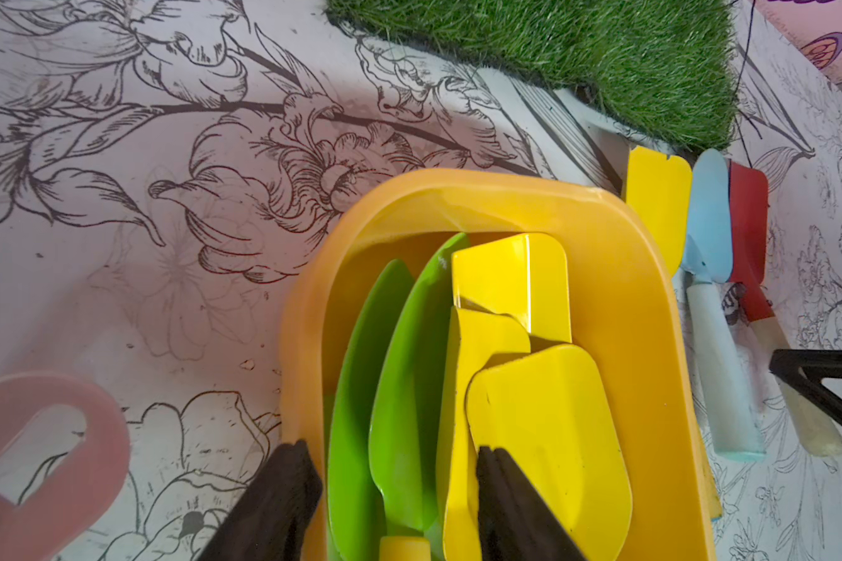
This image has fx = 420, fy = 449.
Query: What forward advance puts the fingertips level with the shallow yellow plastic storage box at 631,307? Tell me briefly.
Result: 75 mm or so.
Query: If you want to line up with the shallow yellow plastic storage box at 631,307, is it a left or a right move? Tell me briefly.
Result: Right, no doubt.
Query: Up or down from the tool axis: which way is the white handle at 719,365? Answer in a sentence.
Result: It's down.
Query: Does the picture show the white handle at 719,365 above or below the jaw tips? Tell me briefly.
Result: The white handle at 719,365 appears above the jaw tips in the picture.
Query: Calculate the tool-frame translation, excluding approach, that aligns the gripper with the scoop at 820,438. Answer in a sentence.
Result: Move 275 mm to the right and 149 mm down.
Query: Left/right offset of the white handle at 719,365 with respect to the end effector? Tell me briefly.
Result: Probably 213 mm to the right.
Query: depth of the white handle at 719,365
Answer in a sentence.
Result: It's 280 mm away.
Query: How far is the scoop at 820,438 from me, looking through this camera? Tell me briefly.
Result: Around 276 mm.
